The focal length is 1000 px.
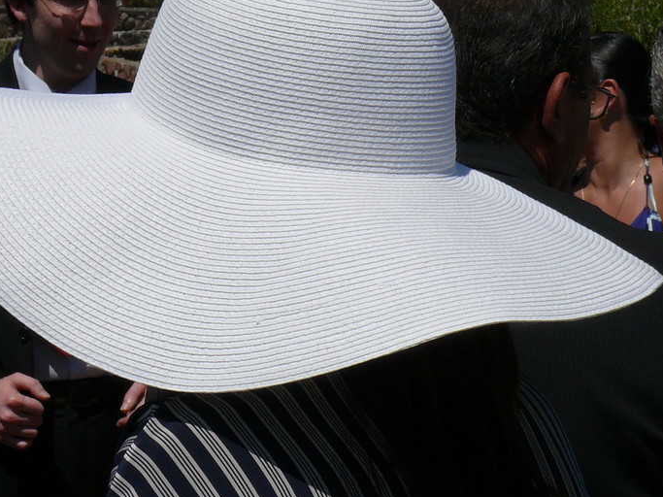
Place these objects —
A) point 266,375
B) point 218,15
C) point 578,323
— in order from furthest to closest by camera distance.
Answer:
point 578,323 > point 218,15 > point 266,375

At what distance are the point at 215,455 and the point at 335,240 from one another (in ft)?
0.88

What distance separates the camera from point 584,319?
169cm

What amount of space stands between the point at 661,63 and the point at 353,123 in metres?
1.68

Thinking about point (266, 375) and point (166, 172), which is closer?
point (266, 375)

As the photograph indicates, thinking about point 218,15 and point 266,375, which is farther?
point 218,15

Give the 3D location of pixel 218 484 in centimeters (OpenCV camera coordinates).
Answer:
(-12, 25, 105)

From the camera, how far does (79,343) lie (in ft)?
3.50

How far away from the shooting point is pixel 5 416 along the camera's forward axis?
2.63 meters

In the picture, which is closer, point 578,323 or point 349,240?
point 349,240

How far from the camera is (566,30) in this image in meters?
2.06

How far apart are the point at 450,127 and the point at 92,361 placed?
22.6 inches

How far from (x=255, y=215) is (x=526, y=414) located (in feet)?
1.40

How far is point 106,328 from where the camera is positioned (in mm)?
1077

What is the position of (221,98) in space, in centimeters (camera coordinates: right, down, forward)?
(-13, -18, 120)

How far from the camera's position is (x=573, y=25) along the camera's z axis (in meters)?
2.08

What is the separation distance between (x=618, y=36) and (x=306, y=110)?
3797 mm

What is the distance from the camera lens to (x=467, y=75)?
199 cm

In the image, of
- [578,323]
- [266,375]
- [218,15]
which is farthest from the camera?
[578,323]

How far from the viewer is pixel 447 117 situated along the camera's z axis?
1319 millimetres

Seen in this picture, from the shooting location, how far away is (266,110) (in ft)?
3.88

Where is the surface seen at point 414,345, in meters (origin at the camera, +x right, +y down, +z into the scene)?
(0.09, 0.10, 1.03)

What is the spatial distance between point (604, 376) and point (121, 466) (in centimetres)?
87
